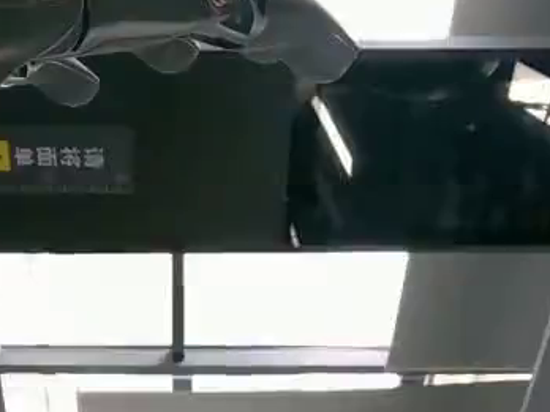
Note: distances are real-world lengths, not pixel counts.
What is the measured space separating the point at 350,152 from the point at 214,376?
271.2 cm

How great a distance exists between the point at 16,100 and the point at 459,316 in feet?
8.472

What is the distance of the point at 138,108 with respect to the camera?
447 mm

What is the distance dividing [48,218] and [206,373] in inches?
105.51

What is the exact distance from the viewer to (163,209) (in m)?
0.471

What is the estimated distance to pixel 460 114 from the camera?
48.8 cm

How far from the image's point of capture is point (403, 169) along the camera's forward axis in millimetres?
492

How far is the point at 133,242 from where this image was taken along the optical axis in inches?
18.79

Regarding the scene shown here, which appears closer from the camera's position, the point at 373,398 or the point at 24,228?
the point at 24,228

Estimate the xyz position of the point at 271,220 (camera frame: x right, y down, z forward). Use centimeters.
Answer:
(-0.4, 1.0, 48.4)

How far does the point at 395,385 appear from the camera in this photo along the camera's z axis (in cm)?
299.2

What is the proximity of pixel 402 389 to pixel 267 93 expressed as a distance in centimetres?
273.2

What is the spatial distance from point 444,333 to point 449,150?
8.120 feet

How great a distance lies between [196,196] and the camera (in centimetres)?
47.1

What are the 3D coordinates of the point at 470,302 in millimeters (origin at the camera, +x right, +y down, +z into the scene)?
(754, 383, 2782)

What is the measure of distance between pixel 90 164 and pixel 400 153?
21.4 cm

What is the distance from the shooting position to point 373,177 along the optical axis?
0.490 m

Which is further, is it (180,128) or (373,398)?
(373,398)

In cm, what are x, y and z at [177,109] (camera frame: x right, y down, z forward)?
(-6.6, -6.4, 45.1)

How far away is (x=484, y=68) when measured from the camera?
48.3cm
